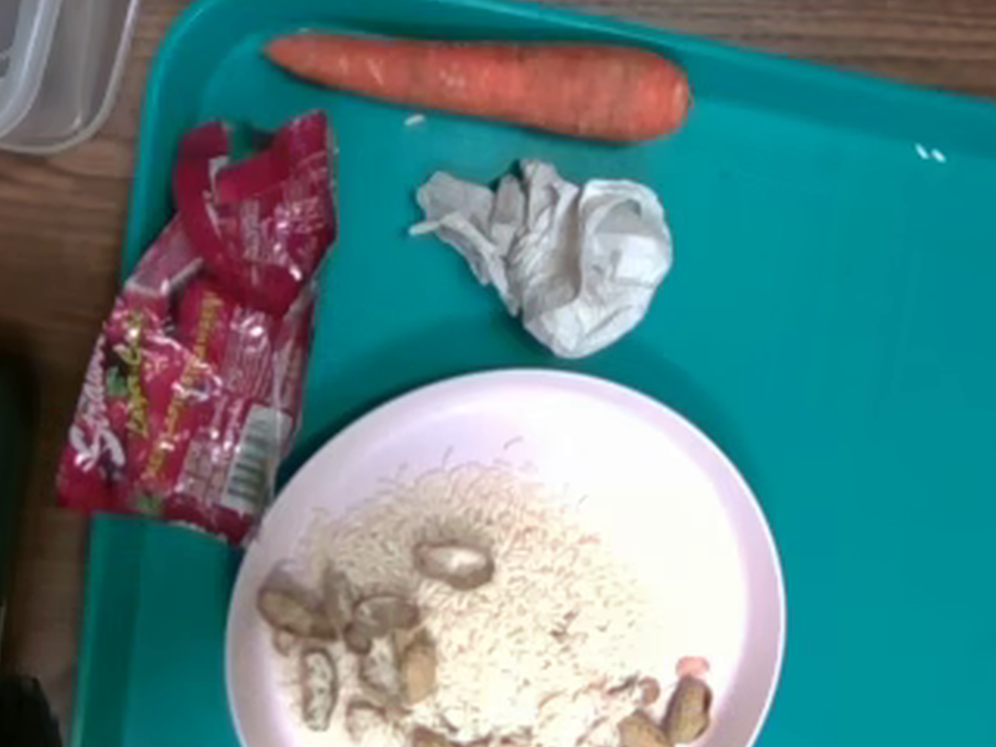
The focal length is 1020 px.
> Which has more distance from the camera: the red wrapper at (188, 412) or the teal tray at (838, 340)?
The teal tray, by depth.
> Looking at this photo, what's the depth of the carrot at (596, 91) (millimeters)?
306 millimeters from the camera.
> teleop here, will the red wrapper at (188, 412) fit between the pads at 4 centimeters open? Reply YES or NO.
NO
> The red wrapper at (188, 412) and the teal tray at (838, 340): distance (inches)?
That's roughly 8.7 inches.
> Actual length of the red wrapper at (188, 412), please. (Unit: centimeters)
Best guess, 11.7 centimeters.
